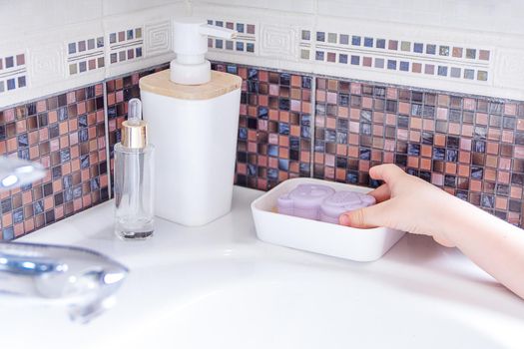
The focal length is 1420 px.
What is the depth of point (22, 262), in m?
0.891
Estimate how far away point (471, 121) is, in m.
1.177
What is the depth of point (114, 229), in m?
1.192
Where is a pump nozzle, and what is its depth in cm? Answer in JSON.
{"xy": [194, 50], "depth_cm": 117.7}
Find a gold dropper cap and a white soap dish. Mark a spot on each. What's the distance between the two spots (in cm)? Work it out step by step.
Gold dropper cap: pixel (135, 127), depth: about 114.0 cm
White soap dish: pixel (319, 229), depth: about 115.0 cm
Gap in the image plane: about 17.0 cm
Depth gap = 115.0 - 114.0 = 1.0 cm
Total distance = sqrt(gap in the image plane^2 + depth gap^2) = sqrt(17.0^2 + 1.0^2) = 17.0 cm
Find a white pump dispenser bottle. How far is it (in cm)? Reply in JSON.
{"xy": [192, 128], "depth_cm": 116.7}
